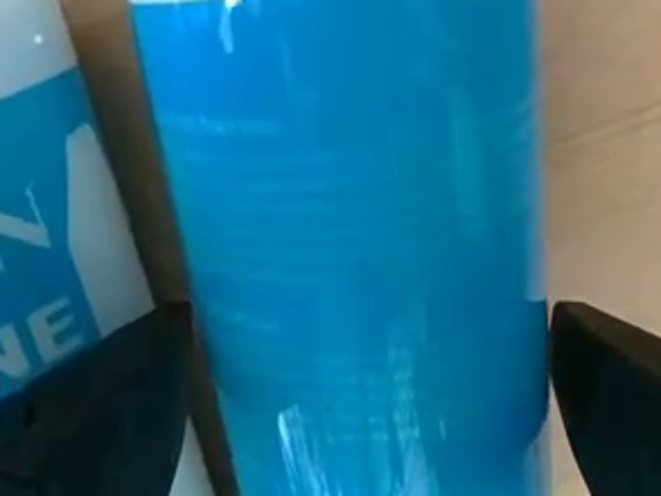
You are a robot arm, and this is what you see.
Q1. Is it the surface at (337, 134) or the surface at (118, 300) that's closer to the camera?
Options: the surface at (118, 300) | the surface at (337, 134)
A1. the surface at (337, 134)

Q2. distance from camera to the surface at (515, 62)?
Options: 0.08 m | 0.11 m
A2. 0.08 m

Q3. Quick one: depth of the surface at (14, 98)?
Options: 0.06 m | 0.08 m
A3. 0.08 m

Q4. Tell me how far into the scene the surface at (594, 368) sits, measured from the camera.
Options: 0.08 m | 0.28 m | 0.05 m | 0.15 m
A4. 0.08 m

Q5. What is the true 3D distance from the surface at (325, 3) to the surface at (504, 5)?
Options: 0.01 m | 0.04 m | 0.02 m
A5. 0.02 m

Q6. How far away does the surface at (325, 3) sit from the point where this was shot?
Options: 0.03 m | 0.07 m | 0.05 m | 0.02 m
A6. 0.07 m

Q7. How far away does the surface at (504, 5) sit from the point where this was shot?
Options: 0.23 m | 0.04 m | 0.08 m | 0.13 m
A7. 0.08 m

